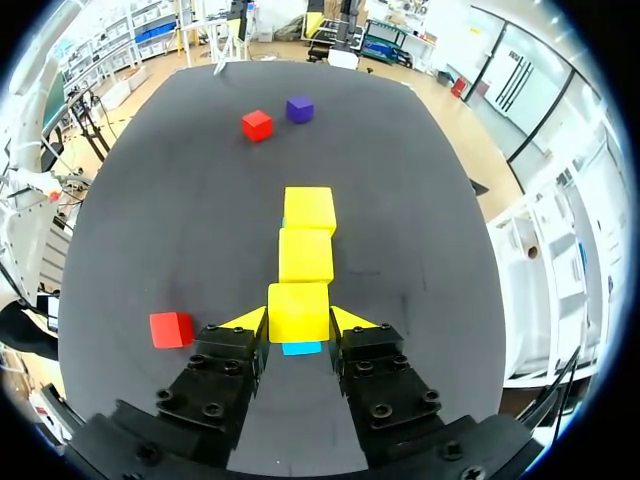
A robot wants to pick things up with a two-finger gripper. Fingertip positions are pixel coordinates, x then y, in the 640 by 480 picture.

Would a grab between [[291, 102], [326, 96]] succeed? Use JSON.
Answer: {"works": false, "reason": "misses"}

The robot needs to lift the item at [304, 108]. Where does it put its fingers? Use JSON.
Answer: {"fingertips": [[279, 111], [319, 114]]}

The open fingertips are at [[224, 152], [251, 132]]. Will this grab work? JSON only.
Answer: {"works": false, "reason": "finger_hits_object"}

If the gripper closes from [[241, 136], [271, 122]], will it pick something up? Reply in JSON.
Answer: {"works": true}

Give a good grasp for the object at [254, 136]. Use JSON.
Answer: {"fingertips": [[236, 140], [276, 120]]}

